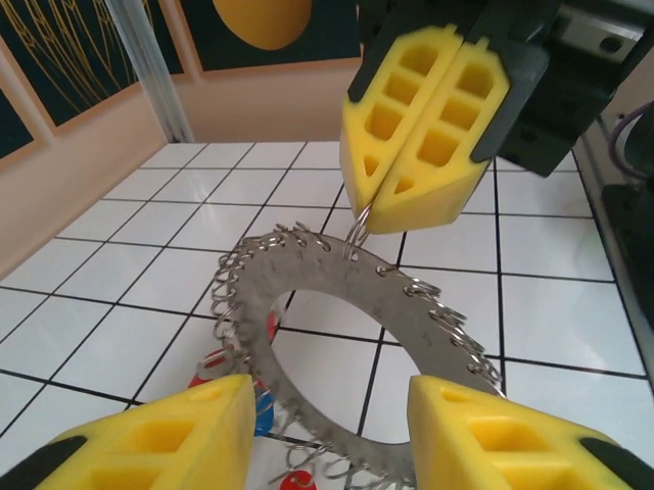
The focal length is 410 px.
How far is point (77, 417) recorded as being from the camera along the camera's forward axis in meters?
0.346

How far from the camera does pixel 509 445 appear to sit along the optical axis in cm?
7.3

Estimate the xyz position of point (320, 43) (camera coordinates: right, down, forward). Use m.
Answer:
(-0.008, -0.339, 0.667)

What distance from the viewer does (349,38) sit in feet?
2.130

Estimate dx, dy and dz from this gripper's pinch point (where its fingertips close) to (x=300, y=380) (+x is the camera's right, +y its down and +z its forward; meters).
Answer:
(-0.022, 0.078, 0.245)

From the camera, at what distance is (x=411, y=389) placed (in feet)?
0.302

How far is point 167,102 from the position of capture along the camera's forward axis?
80.7cm

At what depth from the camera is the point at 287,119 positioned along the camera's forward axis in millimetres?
768

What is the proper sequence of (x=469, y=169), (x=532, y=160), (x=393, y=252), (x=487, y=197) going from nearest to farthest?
(x=469, y=169), (x=532, y=160), (x=393, y=252), (x=487, y=197)

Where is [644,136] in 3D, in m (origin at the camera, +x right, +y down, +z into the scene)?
(0.260, -0.090, 0.326)

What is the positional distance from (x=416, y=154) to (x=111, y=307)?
428 mm

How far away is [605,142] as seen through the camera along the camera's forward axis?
1.797 ft

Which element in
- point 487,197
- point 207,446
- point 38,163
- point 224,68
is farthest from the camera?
point 224,68

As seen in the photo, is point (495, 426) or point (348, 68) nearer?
point (495, 426)

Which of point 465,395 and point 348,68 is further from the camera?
point 348,68

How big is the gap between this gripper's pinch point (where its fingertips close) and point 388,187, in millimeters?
64

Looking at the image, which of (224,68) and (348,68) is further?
(224,68)

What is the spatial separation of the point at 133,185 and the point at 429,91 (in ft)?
2.153

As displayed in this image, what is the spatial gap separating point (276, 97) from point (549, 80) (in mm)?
664

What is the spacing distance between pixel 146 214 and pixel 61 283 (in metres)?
0.148

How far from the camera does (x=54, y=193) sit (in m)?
0.624

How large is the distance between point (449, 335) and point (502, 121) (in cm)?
7.3

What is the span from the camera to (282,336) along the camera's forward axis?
1.241 feet

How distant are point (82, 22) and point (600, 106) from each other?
776 mm

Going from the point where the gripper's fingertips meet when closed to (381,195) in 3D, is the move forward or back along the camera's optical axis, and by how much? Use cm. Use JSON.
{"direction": "forward", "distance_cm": 3.1}

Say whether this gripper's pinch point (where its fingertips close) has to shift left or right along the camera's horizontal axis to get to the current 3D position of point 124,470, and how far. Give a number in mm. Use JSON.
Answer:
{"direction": "left", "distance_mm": 31}

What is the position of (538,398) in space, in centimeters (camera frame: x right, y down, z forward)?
(15.7, 11.2, 29.5)
